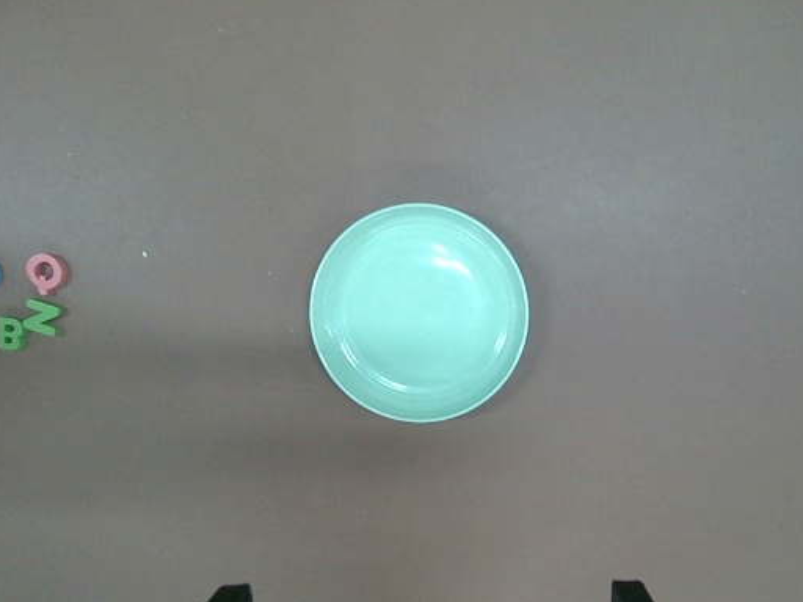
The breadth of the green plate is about 8 inches.
